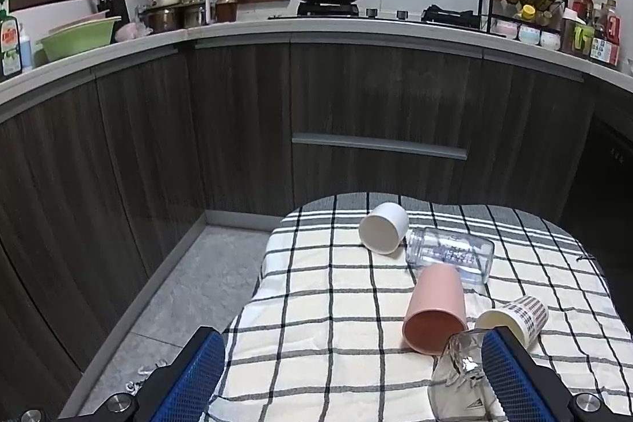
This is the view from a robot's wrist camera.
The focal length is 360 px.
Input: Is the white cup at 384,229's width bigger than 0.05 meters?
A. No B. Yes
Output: B.
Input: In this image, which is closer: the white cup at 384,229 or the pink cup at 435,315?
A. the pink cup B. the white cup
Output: A.
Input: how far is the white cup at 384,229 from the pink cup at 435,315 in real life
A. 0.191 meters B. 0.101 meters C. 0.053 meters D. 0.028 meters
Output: A.
